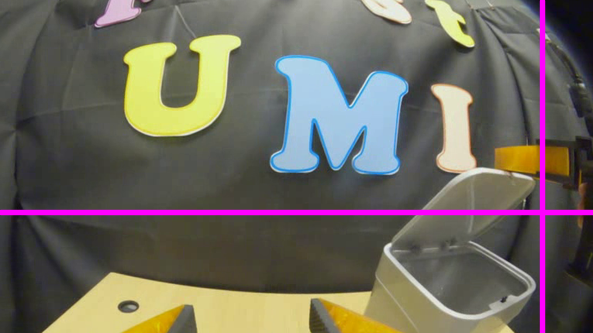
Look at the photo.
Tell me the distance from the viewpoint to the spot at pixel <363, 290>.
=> 26.1 inches or so.
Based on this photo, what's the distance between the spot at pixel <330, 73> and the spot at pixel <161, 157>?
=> Straight line: 20.0 inches.
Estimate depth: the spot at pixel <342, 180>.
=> Its depth is about 25.0 inches.
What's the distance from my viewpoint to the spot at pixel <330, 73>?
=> The spot at pixel <330, 73> sits about 24.6 inches away.
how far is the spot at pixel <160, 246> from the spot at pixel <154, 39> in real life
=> Roughly 27.2 inches in a straight line.
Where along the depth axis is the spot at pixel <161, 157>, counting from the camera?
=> It's 22.1 inches away.
